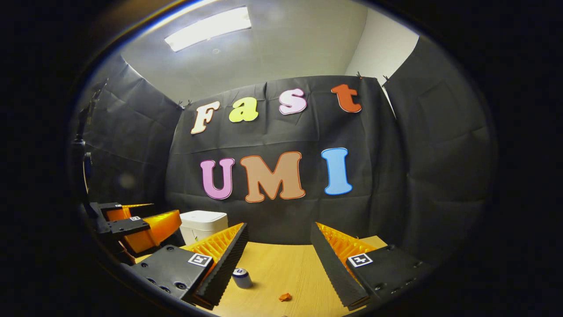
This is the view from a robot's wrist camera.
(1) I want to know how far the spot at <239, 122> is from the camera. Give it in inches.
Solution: 28.3 inches
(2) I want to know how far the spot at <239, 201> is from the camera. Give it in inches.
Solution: 26.4 inches
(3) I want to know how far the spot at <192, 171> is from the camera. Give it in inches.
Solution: 30.5 inches
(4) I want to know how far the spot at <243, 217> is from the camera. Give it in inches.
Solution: 25.9 inches
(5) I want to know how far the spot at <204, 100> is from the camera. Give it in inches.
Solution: 32.9 inches
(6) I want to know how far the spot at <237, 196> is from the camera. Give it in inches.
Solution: 26.5 inches
